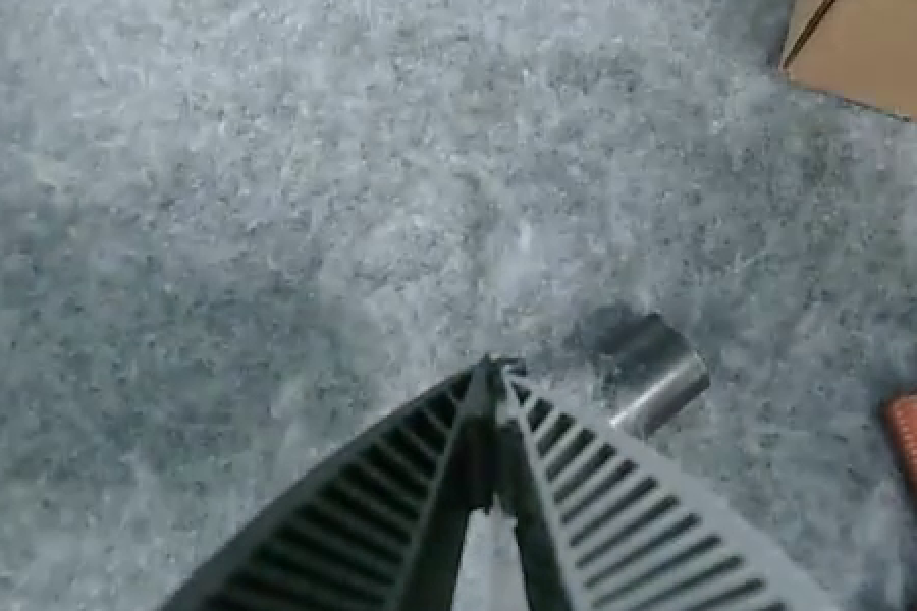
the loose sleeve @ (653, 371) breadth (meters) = 0.02
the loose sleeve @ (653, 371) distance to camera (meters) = 0.16
